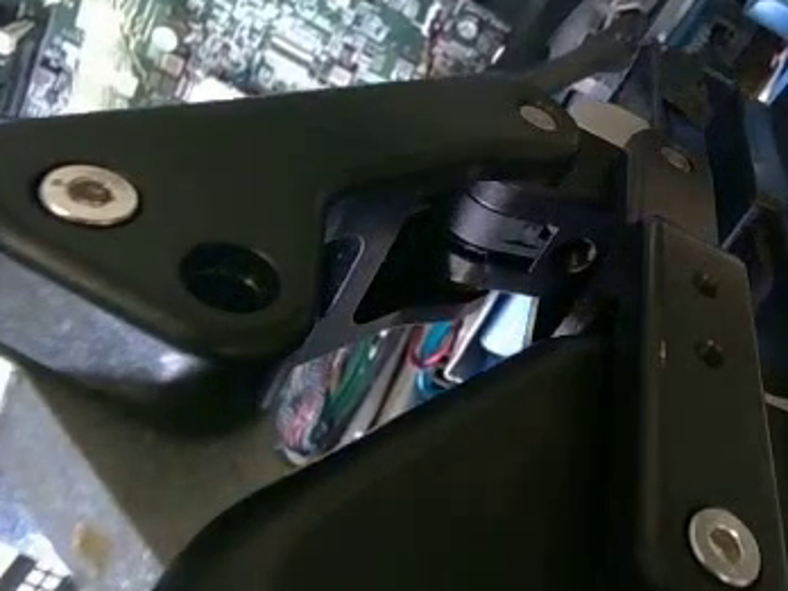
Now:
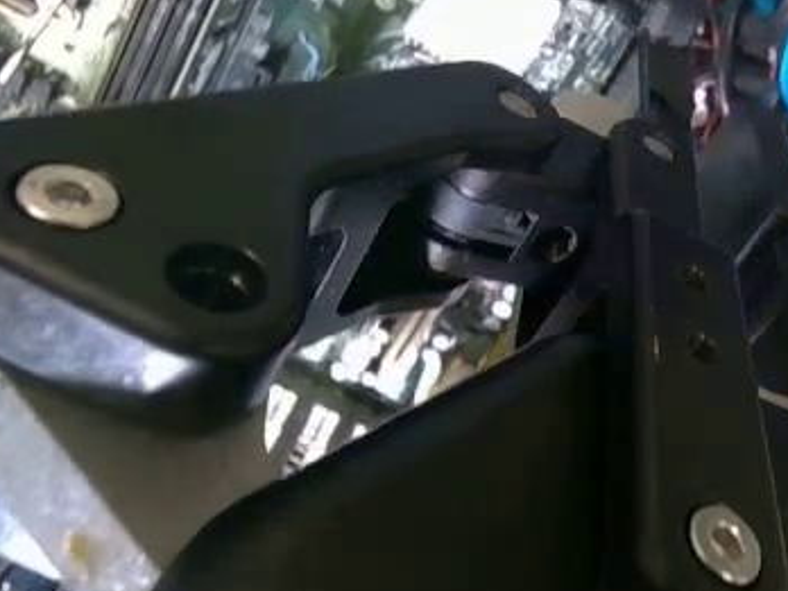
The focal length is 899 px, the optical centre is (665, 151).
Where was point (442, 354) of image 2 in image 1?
hidden
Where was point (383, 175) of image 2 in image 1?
on the gripper
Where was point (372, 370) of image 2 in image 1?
hidden
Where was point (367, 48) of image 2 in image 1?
hidden
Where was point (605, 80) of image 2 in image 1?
hidden
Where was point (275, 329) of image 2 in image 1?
on the gripper
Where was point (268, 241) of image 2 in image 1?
on the gripper
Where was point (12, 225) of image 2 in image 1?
on the gripper
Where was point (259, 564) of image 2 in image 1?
on the gripper
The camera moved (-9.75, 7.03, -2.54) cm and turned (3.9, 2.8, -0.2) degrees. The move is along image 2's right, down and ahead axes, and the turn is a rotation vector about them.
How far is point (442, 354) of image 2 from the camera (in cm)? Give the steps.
Same point in image 1: hidden, so can't triangulate
Depth ≈ 39.1 cm
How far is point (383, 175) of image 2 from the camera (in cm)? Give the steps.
Same point in image 1: it moves with the camera, so can't triangulate
Depth ≈ 9.0 cm
